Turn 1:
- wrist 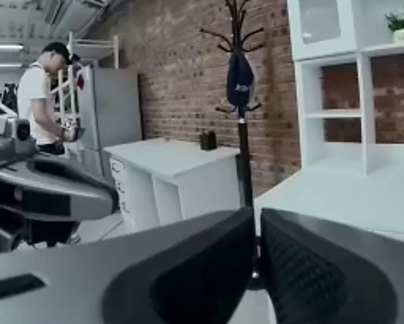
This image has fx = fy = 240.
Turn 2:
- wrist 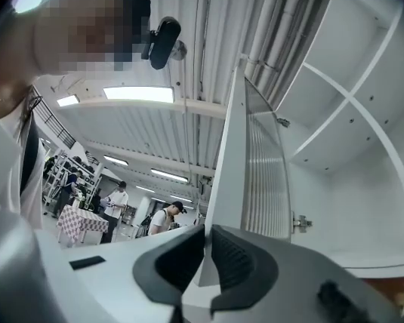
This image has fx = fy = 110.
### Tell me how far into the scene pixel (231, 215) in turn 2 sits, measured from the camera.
Somewhere near 0.12 m.

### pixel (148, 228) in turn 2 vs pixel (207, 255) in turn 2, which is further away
Pixel (148, 228) in turn 2, I'd say.

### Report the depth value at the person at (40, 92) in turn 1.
1.51 m or so.

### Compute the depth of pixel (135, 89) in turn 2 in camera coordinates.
1.26 m, roughly.

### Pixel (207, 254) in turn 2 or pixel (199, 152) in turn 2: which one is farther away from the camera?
Pixel (199, 152) in turn 2 is deeper.

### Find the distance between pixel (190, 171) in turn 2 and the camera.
The depth is 3.38 m.

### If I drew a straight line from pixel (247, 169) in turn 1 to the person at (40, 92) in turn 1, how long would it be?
1.46 m or so.

